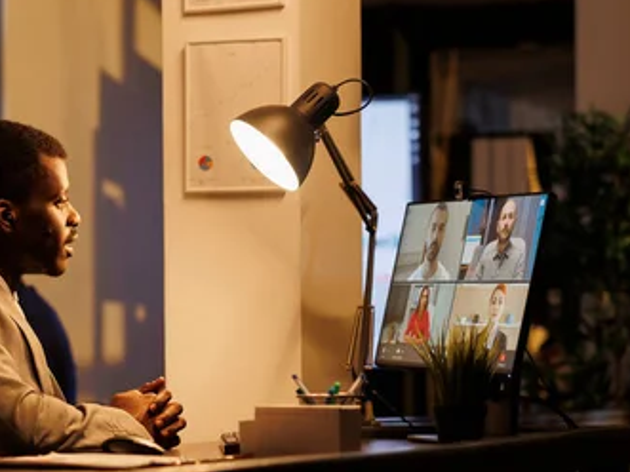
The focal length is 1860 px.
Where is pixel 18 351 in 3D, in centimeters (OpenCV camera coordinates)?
(-46, 18, 289)

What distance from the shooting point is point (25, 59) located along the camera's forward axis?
7.54 meters

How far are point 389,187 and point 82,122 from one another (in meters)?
2.30

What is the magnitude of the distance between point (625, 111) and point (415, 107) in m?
2.43

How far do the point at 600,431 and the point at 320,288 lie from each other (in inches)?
46.9

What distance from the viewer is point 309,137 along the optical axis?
145 inches

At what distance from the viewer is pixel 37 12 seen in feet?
25.1

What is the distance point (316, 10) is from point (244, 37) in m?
0.19

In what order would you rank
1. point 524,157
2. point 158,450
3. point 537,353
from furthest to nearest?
point 524,157 > point 537,353 > point 158,450

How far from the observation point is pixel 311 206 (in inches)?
173

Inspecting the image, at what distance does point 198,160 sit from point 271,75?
27cm

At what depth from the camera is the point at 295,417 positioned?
2.77m

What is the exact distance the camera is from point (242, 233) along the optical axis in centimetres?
440

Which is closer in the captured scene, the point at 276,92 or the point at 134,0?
the point at 276,92

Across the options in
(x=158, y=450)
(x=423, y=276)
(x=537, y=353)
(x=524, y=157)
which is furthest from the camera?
(x=524, y=157)

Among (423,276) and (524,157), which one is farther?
(524,157)

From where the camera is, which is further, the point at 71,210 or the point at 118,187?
the point at 118,187

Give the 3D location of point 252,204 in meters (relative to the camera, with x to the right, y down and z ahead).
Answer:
(-0.15, -0.07, 4.40)

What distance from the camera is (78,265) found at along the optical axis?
7904 mm

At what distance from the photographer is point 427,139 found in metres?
9.78

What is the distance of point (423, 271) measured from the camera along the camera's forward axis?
3665mm

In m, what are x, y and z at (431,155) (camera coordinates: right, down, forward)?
(0.60, -0.42, 9.74)

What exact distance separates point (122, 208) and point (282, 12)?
400 cm
